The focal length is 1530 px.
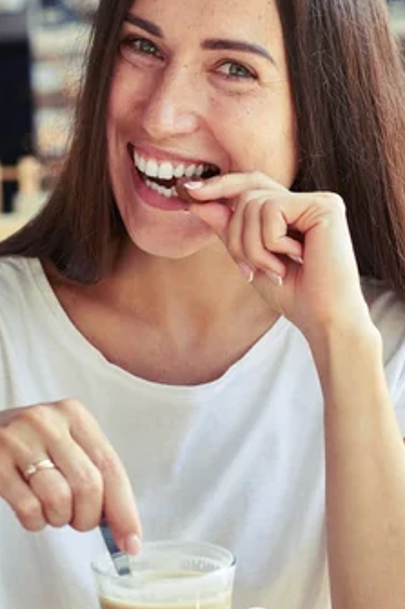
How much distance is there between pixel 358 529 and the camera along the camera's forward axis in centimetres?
135

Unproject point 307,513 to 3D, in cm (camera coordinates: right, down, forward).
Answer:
(11, 22, 158)

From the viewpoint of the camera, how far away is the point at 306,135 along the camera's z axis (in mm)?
1608

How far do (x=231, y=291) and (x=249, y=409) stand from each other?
0.49 ft

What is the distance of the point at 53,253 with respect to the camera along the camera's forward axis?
1752 millimetres

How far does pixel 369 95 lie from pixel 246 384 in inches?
13.1

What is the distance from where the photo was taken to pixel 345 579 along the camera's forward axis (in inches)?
53.7

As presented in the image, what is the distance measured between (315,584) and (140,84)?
0.54 meters

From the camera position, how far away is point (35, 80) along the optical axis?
10404mm

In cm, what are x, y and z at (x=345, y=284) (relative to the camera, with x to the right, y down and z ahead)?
(13, -2, 138)

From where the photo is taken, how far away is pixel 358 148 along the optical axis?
1635 millimetres

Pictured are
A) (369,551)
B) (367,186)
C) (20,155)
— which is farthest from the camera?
(20,155)

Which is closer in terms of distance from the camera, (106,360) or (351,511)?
(351,511)

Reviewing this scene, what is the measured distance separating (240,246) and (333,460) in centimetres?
21

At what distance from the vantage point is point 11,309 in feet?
5.47

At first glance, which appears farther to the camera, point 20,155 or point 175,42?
point 20,155

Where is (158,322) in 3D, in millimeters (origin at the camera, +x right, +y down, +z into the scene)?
(-48, 20, 1693)

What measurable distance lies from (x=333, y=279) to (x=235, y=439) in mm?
299

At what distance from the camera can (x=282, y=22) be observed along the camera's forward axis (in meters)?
1.56

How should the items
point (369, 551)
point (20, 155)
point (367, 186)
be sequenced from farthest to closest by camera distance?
point (20, 155) → point (367, 186) → point (369, 551)

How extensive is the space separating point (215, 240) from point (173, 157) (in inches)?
5.7

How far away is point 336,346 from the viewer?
1365 mm

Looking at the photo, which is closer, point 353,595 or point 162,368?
point 353,595
